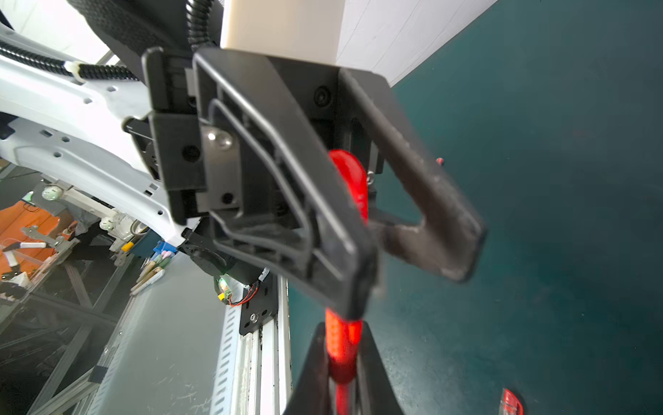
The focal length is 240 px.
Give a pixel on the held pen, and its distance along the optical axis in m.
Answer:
(341,348), 0.076 m

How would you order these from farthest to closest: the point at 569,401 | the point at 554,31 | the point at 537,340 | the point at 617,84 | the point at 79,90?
the point at 554,31, the point at 617,84, the point at 79,90, the point at 537,340, the point at 569,401

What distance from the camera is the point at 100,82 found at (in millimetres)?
204

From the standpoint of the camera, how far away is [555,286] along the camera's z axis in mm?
205

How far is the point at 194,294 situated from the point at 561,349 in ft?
1.967

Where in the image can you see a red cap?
[349,182]

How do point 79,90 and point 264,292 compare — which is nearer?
point 79,90

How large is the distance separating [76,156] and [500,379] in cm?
47.6

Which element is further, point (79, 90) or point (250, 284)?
point (250, 284)

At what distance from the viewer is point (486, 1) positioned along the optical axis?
56.0 cm

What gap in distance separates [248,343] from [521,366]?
328mm

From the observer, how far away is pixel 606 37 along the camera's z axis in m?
0.324

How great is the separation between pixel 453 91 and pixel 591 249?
34.2 centimetres

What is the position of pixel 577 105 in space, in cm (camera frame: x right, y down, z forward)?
(30.4, -11.8, 28.8)

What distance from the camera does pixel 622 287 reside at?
0.598 feet

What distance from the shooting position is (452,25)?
22.84 inches

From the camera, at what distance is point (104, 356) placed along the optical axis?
2.006ft

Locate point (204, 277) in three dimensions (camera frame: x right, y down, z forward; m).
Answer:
(-0.286, 0.147, 0.561)

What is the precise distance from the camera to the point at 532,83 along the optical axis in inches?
13.77
